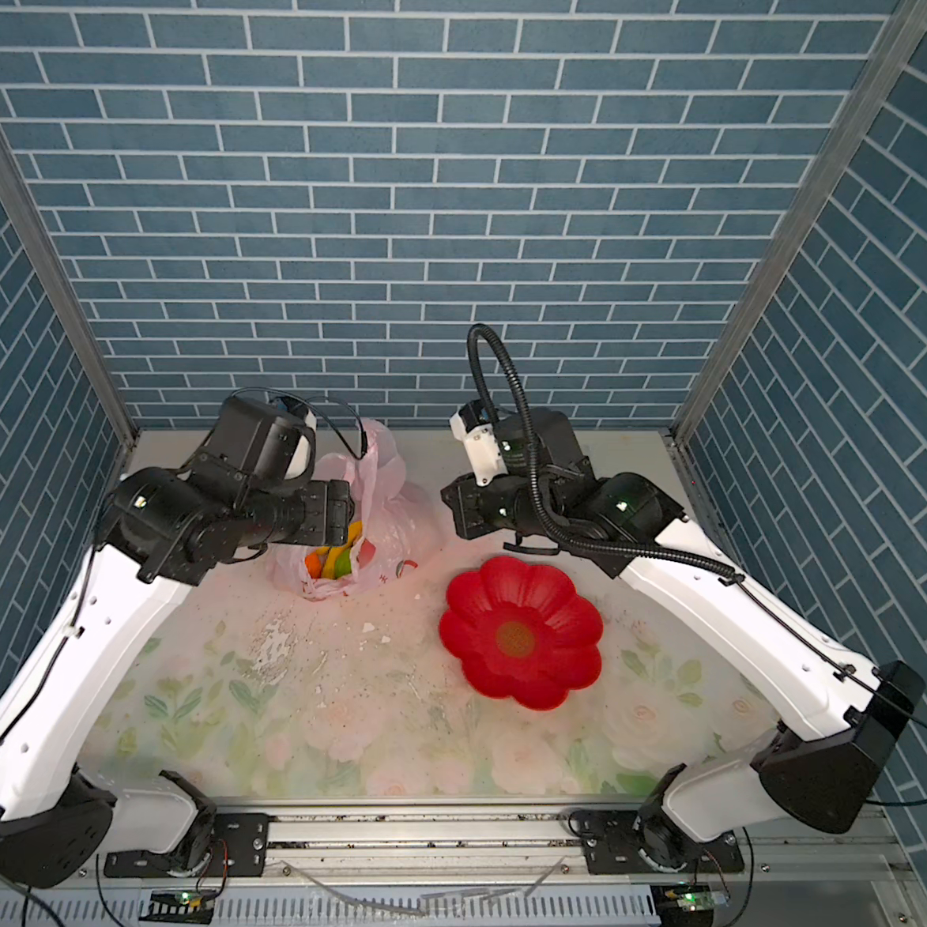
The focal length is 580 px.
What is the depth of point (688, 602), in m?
0.464
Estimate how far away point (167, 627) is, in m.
0.955
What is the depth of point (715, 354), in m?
1.113
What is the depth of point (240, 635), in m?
0.943
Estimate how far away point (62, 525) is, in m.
1.032
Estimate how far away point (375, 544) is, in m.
0.889
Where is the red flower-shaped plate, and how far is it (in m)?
(521, 632), 0.947 m
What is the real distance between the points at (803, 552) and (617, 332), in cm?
48.1
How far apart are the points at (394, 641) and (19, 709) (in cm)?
62.2
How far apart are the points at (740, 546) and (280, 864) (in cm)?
94.6
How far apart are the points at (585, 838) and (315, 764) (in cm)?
36.9
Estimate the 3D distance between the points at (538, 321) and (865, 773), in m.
0.836
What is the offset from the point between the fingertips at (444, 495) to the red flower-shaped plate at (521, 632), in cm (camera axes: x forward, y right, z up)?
21.2, 14.8, -22.8
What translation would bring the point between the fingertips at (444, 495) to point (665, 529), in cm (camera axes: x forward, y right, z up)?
-25.2, 15.7, -2.4
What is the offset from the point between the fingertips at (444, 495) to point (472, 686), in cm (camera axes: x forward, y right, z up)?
10.6, 5.1, -27.9
